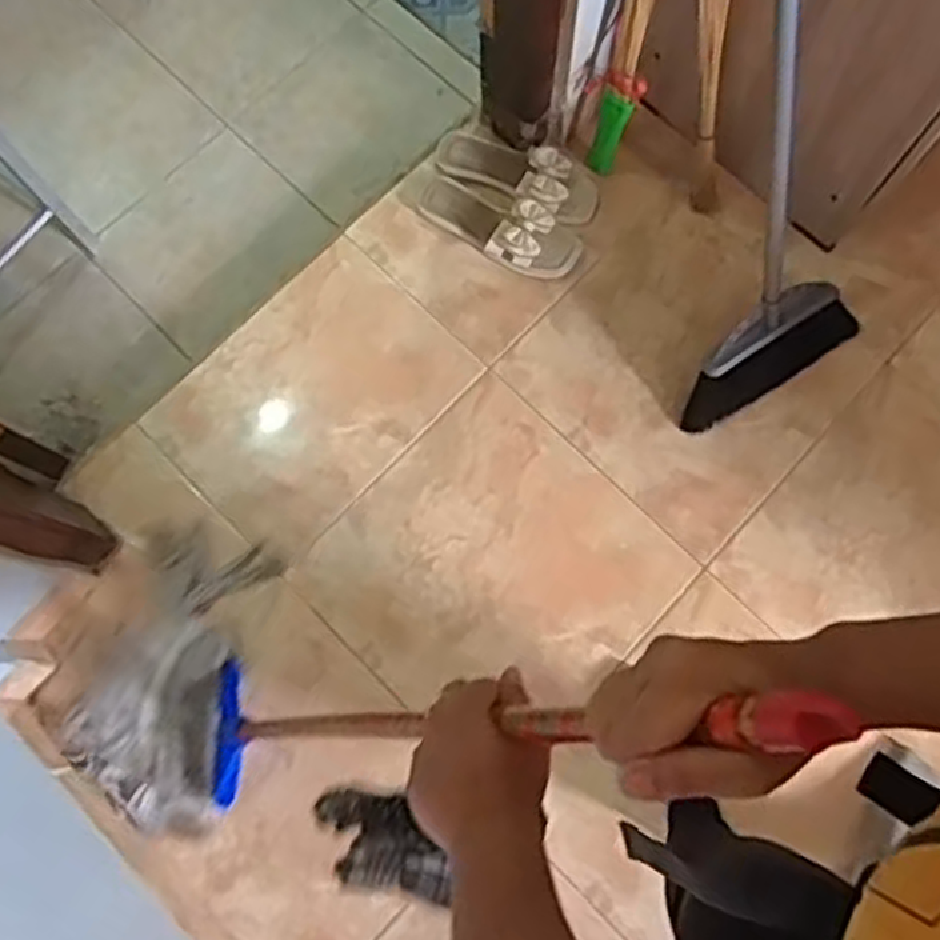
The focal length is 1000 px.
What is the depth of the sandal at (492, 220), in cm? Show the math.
Opposite edges: (412, 196), (579, 262)
Actual size ≈ 26.3 cm
Apparent size = √((579 − 412)² + (262 − 196)²) = 180 px
Distance = focal length × actual size / apparent size = 1000 × 26.3 / 180 = 146.1 cm
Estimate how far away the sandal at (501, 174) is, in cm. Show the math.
Opposite edges: (437, 149), (596, 210)
Actual size ≈ 25.4 cm
Apparent size = √((596 − 437)² + (210 − 149)²) = 170 px
Distance = focal length × actual size / apparent size = 1000 × 25.4 / 170 = 149.4 cm
